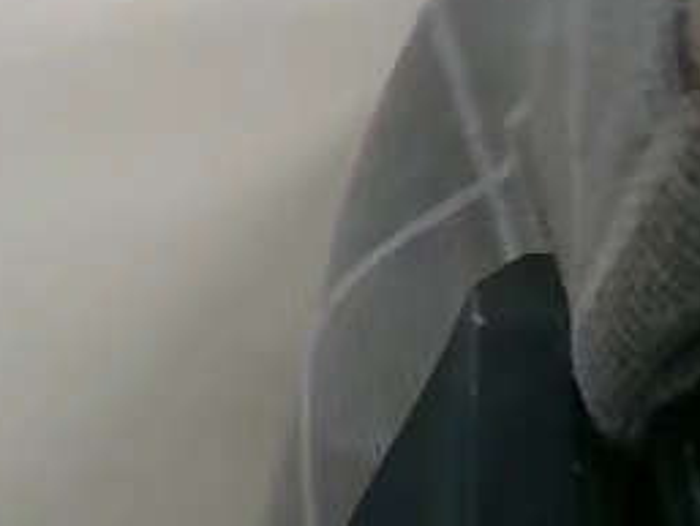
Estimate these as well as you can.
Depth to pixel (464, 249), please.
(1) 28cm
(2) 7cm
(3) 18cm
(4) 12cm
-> (4)
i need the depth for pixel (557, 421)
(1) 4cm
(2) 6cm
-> (2)
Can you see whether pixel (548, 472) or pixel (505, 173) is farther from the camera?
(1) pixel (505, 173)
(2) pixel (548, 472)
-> (1)
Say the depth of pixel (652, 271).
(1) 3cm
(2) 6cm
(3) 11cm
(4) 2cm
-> (2)
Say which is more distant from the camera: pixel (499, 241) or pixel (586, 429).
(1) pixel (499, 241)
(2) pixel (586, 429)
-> (1)
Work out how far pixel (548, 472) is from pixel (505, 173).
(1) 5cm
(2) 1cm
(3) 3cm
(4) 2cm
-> (1)
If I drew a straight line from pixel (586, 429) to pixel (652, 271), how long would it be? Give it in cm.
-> 1cm.
